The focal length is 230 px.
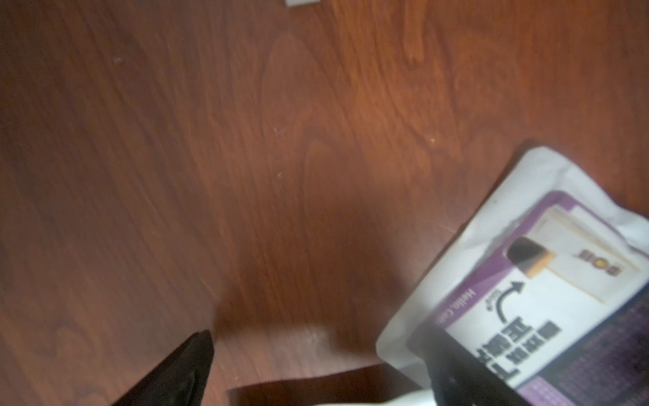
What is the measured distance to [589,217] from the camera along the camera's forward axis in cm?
8.7

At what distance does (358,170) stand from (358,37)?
0.045m

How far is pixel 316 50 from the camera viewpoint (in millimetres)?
85

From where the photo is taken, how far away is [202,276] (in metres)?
0.099

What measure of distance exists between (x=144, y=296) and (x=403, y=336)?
11.5 cm

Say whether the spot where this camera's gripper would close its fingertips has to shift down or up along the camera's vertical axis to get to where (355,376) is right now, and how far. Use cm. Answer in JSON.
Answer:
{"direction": "down", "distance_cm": 2.0}

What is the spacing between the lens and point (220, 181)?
0.093 metres

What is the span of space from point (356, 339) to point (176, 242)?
87 millimetres

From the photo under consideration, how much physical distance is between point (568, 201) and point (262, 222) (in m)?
0.120

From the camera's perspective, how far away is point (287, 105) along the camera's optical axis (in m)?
0.088

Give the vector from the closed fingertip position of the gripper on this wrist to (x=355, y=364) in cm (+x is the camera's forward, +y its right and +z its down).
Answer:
(0.6, 1.6, 1.5)

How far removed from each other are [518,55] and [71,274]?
0.200 meters

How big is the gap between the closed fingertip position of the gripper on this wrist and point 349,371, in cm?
2.4

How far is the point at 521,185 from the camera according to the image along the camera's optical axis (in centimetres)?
8.8

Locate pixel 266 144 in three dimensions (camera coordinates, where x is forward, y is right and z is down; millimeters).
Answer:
(90, -21, -23)

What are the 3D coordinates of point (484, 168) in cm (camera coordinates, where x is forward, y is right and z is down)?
(8.8, 6.4, -1.4)

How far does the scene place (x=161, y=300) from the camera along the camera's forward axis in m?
0.101

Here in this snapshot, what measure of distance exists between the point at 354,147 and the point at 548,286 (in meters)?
0.094

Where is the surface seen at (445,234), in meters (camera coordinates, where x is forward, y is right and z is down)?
(0.092, 0.051, 0.010)

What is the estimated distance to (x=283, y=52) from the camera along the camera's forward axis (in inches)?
3.35

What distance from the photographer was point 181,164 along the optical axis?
0.092 m

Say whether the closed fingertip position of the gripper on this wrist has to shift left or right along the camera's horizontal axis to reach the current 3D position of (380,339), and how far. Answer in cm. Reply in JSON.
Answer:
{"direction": "right", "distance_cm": 2.6}
